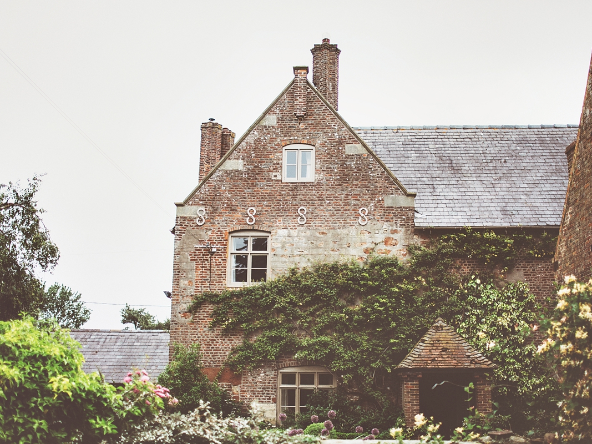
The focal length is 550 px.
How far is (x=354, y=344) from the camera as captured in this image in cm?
1460

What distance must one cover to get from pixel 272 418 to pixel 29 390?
330 inches

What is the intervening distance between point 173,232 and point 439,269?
25.8 ft

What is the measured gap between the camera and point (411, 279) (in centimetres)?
1523

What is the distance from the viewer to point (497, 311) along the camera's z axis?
14.8 meters

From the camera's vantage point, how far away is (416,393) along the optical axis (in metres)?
13.2

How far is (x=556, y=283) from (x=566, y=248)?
139 inches

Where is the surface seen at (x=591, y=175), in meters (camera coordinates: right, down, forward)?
(6.03, -0.96, 11.08)

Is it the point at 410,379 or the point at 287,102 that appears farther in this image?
the point at 287,102

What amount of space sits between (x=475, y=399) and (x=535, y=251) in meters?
4.66

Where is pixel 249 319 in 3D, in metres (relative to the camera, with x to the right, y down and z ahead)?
(-1.28, 2.68, 15.13)

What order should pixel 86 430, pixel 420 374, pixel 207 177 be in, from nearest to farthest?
pixel 86 430 → pixel 420 374 → pixel 207 177

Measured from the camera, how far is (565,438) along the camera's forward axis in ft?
23.2

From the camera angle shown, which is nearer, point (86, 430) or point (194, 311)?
point (86, 430)

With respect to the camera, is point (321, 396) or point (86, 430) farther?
point (321, 396)

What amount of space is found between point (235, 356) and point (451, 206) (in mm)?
7663

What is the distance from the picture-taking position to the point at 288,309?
49.1 ft

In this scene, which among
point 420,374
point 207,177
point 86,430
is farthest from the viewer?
point 207,177

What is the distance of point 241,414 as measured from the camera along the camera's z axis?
14.4 m

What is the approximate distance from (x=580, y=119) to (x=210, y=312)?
1044cm

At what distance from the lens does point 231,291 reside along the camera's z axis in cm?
1534

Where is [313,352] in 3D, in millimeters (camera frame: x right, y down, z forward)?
(471, 3460, 14532)

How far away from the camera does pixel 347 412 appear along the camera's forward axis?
1388cm
